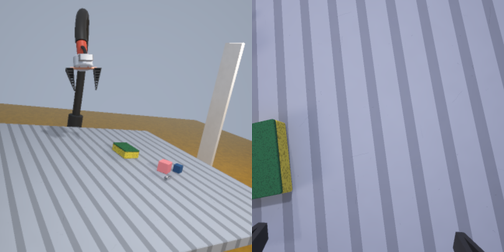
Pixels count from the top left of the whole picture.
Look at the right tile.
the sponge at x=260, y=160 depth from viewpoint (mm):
340
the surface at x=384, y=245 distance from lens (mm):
332
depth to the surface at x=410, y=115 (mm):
356
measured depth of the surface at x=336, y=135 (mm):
367
